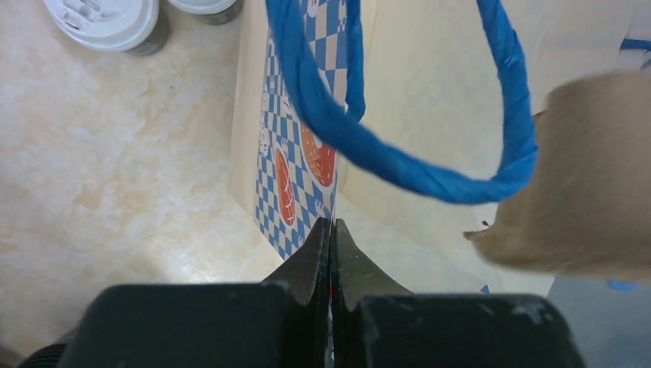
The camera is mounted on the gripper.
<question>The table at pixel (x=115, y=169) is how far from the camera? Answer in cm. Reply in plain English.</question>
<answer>About 39.9 centimeters from the camera.</answer>
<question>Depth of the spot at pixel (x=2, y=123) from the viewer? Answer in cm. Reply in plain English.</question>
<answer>Approximately 37.4 centimeters.</answer>
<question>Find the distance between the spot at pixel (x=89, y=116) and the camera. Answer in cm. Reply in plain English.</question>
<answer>38.7 centimeters, roughly.</answer>
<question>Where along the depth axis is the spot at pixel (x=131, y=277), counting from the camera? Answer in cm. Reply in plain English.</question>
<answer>42.0 centimeters from the camera.</answer>
